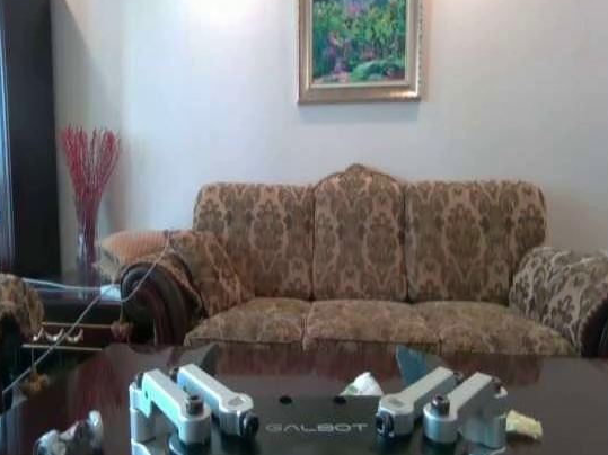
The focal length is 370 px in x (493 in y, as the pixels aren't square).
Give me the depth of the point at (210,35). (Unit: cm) About 246.3 centimetres
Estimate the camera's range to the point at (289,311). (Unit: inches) About 69.9 inches
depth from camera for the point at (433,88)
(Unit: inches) About 93.5 inches
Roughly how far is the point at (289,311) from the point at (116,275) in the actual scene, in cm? About 95.7 centimetres
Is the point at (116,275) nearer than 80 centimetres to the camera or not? No
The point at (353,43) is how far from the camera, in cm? About 238.3 centimetres
